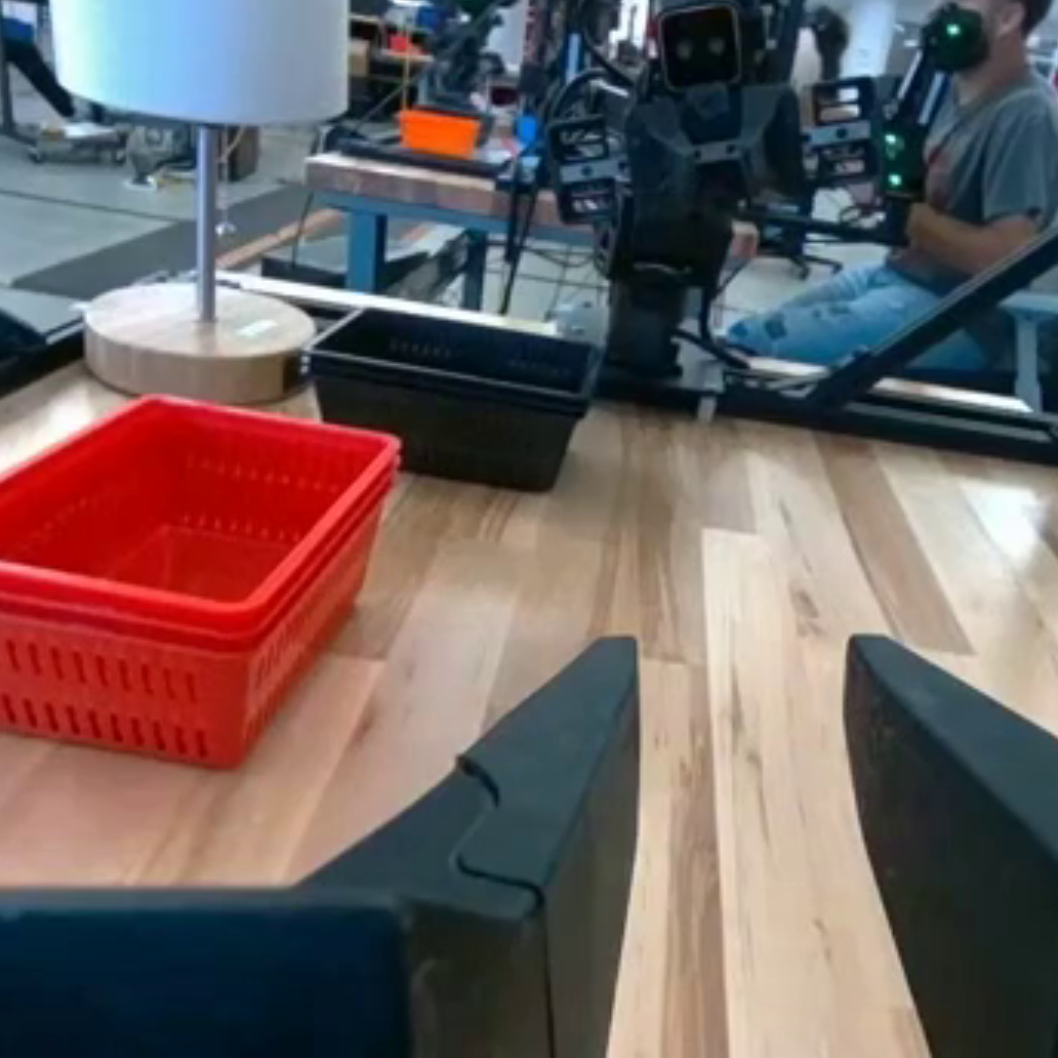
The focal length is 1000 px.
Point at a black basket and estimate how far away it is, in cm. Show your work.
Position in the image: (478, 392)
Edge pixels: (305, 373), (578, 421)
Size in pixels = √((578 - 305)² + (421 - 373)²) = 277 px
Actual size ≈ 15.2 cm
Distance = focal length · actual size / size in pixels = 1000 · 15.2 / 277 = 54.9 cm
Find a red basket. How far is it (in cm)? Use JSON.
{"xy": [143, 509], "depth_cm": 42.8}
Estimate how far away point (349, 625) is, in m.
0.419
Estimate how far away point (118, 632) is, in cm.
29.6
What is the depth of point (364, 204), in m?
1.565
